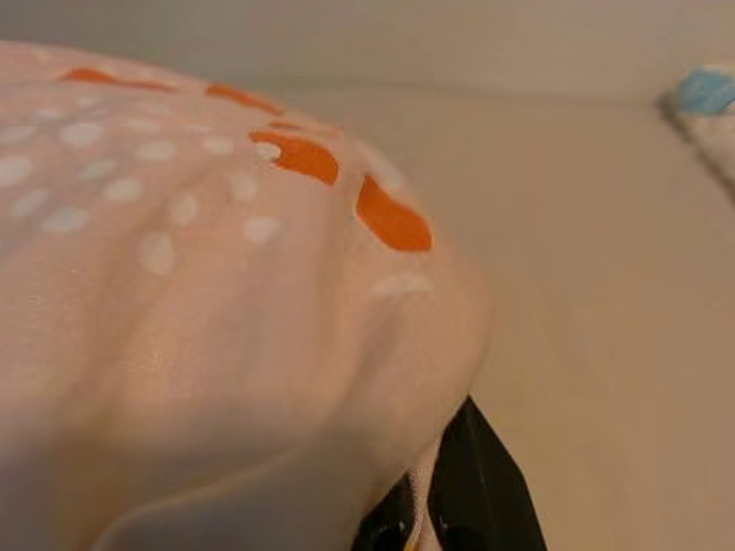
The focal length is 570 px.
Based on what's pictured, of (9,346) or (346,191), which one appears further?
(346,191)

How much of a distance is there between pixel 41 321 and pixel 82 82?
3.46 inches

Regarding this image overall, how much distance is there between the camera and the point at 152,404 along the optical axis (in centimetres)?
6.8

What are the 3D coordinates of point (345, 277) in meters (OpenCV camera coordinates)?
(-0.003, 0.000, 0.087)

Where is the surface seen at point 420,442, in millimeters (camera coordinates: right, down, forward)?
(7, 21, 73)

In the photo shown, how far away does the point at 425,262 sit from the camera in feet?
0.29

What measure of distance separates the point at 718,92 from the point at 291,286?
95.4cm

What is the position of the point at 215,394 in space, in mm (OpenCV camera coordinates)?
(-19, 15, 69)

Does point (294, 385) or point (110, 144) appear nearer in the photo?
point (294, 385)

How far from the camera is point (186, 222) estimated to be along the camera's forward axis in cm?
8.8

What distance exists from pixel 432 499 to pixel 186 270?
46 mm

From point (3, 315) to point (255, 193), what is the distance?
42 millimetres

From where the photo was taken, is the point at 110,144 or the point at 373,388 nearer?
the point at 373,388

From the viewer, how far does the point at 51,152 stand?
0.10 metres

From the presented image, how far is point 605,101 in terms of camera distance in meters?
0.91

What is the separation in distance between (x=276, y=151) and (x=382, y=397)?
5.7 centimetres

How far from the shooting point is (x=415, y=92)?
2.883ft

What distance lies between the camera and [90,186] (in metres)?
0.09

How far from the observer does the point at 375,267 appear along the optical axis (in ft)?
0.28

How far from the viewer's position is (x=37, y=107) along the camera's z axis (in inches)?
4.61

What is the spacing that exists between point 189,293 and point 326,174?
0.117 feet
